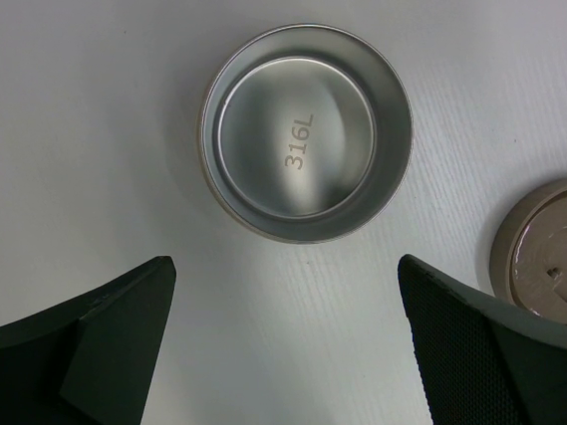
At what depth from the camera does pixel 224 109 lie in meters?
0.230

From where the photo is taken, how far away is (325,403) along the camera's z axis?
280 mm

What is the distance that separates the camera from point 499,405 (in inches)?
3.05

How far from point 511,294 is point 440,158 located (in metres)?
0.104

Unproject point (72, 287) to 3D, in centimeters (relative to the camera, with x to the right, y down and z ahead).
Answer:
(-13.8, 4.9, 25.1)

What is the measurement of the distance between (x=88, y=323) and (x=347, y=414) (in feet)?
0.820

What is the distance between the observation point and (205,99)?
19.0 centimetres

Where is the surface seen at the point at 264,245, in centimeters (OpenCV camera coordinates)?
(-1.3, 2.2, 25.7)

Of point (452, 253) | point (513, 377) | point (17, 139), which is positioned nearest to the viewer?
point (513, 377)

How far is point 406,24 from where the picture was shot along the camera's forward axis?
24.1 cm

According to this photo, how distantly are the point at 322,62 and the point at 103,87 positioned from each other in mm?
132

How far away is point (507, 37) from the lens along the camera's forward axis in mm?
247

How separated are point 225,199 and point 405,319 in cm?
15.9

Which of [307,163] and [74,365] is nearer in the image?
[74,365]

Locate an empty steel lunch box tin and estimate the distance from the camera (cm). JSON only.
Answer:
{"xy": [305, 135], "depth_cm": 24.2}

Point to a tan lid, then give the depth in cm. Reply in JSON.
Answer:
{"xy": [554, 265], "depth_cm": 27.0}

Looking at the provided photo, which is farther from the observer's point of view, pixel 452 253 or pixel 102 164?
pixel 452 253

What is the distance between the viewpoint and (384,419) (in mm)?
287

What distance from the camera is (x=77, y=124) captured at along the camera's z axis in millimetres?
235
